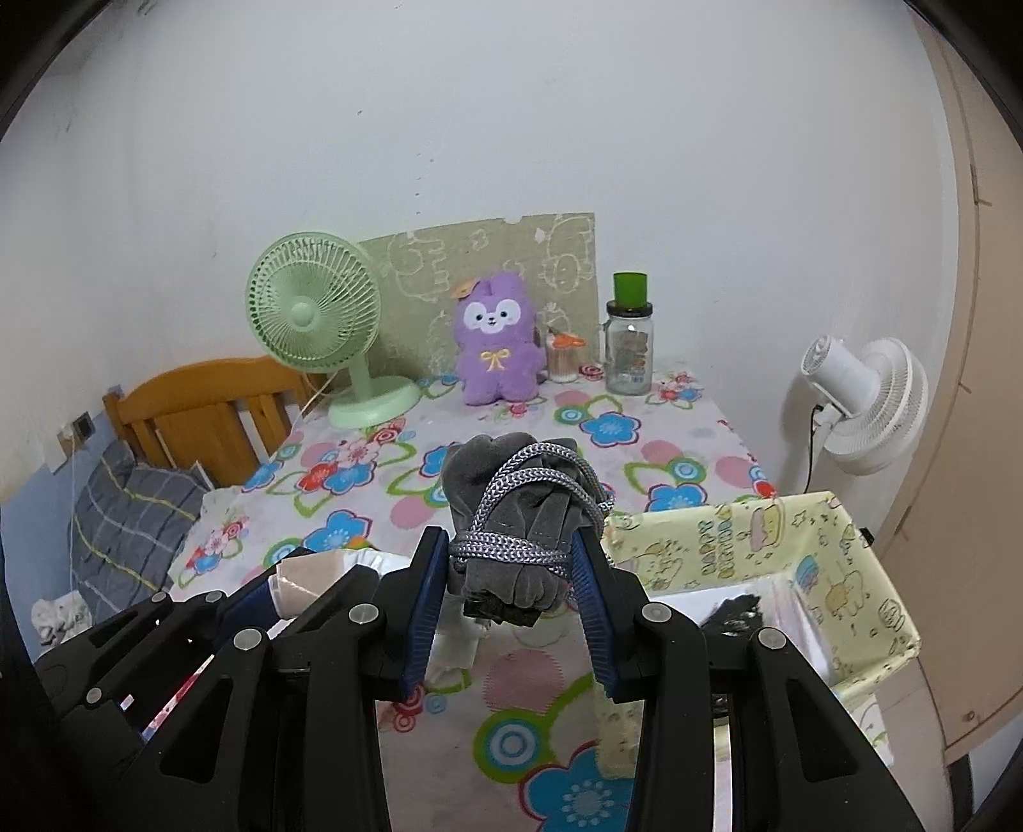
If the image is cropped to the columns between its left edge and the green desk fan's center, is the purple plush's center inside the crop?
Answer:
no
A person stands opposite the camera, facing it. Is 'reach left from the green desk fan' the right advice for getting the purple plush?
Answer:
yes
